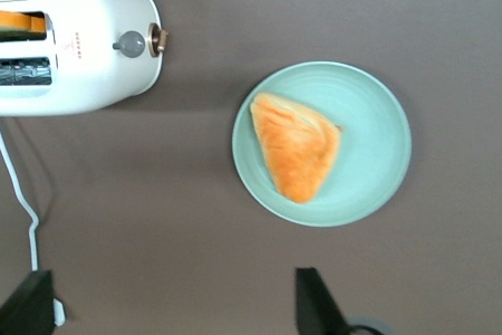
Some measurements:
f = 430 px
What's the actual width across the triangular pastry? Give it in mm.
99 mm
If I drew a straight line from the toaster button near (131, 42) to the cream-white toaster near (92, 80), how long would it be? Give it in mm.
50 mm
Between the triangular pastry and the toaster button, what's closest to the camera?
the toaster button
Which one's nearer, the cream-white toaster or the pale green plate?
the cream-white toaster
